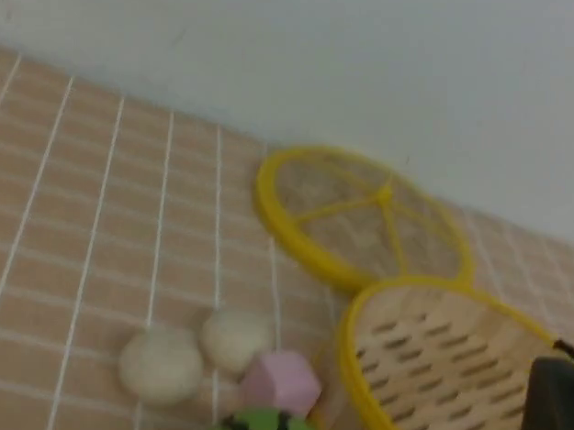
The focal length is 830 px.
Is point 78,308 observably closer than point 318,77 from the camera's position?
Yes

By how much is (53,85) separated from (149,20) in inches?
4.10

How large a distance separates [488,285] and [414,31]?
25.3 cm

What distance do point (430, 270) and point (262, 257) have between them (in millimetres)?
157

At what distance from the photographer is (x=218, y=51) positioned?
77.9cm

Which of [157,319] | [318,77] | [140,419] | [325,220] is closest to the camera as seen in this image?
[140,419]

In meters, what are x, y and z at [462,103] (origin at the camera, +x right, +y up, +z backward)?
(0.175, 0.112, -0.828)

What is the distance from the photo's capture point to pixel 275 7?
0.75 metres

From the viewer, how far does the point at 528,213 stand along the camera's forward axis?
92.2 centimetres

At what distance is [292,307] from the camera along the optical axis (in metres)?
0.64

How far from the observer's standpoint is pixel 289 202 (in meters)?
0.73

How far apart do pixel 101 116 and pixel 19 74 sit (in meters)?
0.08

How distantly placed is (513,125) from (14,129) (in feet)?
1.60

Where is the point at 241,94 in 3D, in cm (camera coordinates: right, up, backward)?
(-4.5, 11.8, -80.9)

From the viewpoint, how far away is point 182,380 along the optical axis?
1.634ft

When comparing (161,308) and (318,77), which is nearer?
(161,308)

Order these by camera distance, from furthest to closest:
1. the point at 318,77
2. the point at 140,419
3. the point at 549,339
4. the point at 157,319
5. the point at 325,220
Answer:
the point at 318,77, the point at 325,220, the point at 549,339, the point at 157,319, the point at 140,419

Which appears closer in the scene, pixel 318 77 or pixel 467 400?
pixel 467 400

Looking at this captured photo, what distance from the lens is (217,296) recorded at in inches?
24.09

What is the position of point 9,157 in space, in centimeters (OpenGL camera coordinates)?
(-21.2, 4.4, -63.7)

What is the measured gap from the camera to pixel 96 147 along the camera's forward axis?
698mm

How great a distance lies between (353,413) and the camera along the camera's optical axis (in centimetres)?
50.1

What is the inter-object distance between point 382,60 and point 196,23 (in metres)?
0.18
